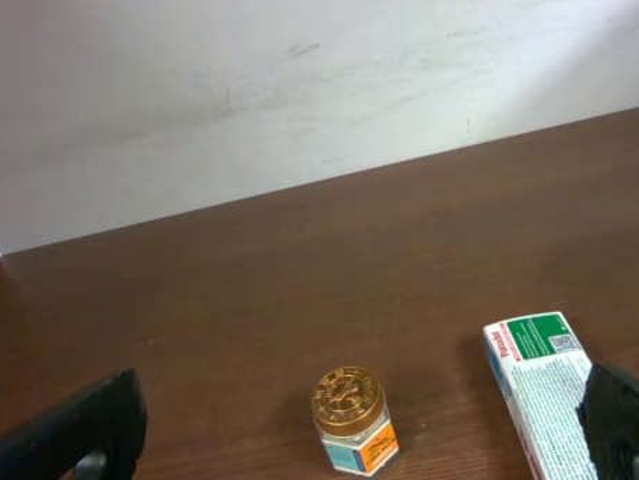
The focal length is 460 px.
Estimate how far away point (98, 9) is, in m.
0.524
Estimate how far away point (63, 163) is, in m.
0.612
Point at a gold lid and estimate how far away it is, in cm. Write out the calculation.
Position in the image: (348, 395)
Edge pixels: (312, 401), (383, 401)
Apparent size = 383 − 312 = 71 px
True size ≈ 3.9 cm
Depth = focal length × true size / apparent size = 460 × 3.9 / 71 = 25.3 cm
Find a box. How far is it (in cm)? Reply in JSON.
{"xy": [541, 365], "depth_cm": 25.8}
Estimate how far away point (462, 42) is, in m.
0.563
